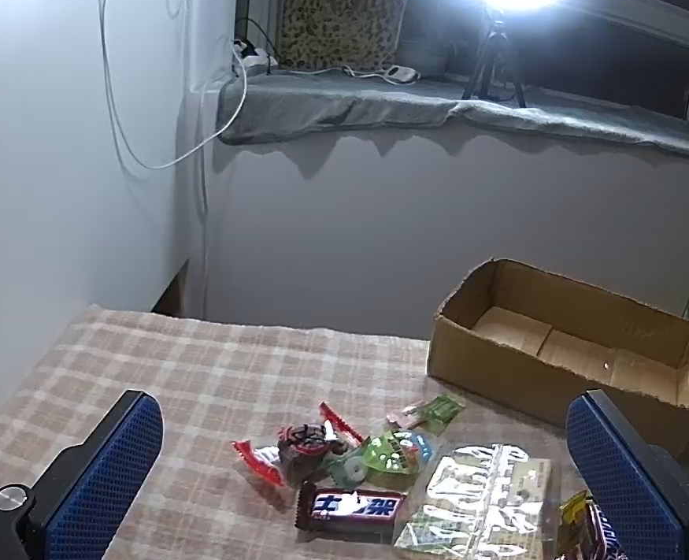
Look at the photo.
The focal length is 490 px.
From the viewpoint of this photo, point 551,331 is 505 millimetres away.
Weighing the dark chocolate bar at 349,508 against point 461,93 for camera distance, the nearer is the dark chocolate bar at 349,508.
How much farther point 164,55 is than point 118,10 from the camera: 175 millimetres.
The real-world distance between point 626,201 and the dark chocolate bar at 349,508 is approximately 826 millimetres.
From where the picture was taken, point 613,64 is about 1374 millimetres away.
Comparing point 618,499 and point 626,201, the more distant object is point 626,201.
